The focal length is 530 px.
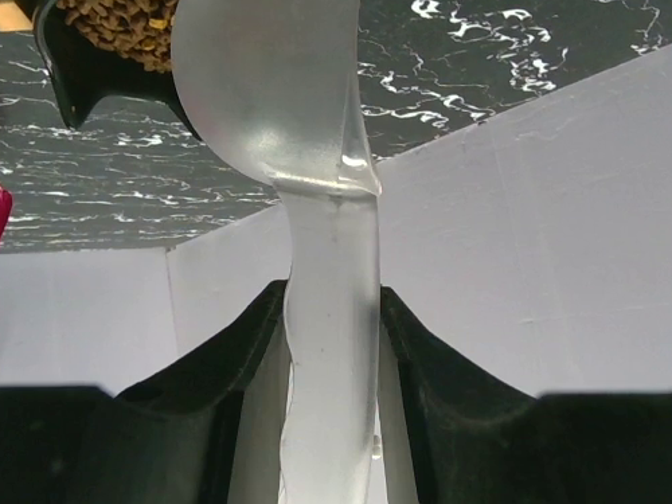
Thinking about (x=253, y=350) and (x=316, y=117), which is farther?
(x=316, y=117)

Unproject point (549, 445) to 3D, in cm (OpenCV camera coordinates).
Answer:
(1.4, 1.3, 3.4)

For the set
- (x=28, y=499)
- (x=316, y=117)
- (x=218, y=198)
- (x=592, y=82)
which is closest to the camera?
(x=28, y=499)

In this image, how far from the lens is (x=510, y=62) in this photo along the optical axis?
0.448 meters

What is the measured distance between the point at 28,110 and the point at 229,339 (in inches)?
15.02

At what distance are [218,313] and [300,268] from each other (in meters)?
0.940

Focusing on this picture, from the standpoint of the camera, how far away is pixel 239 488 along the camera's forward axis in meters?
0.070

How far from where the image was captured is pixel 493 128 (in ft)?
1.960

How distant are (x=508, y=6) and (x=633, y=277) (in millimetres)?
301

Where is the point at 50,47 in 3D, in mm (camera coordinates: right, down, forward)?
(-124, -88, 222)

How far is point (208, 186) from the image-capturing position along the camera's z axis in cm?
68.9

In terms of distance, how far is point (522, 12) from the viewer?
0.366 m

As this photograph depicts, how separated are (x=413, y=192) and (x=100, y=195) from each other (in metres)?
0.392

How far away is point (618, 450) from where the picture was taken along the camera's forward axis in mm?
32

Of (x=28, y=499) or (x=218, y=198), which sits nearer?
(x=28, y=499)

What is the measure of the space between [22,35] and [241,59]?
10.56 inches

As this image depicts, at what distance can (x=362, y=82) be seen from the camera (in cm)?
44.2

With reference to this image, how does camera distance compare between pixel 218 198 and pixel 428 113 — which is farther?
pixel 218 198

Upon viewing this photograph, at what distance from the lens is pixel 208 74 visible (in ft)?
0.337

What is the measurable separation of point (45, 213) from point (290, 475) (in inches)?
27.04

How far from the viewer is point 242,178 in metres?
0.677

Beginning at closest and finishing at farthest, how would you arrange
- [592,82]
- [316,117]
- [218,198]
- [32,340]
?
[316,117] < [592,82] < [218,198] < [32,340]

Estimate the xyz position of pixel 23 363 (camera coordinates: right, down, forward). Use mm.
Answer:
(-538, 192, 909)
